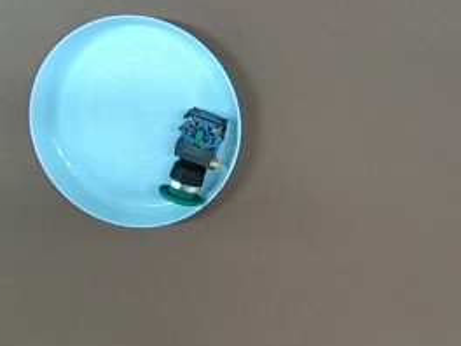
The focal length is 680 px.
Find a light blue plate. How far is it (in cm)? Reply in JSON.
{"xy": [119, 81], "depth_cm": 58.7}
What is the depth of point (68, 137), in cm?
60.0
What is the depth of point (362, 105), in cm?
57.7
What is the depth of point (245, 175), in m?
0.597
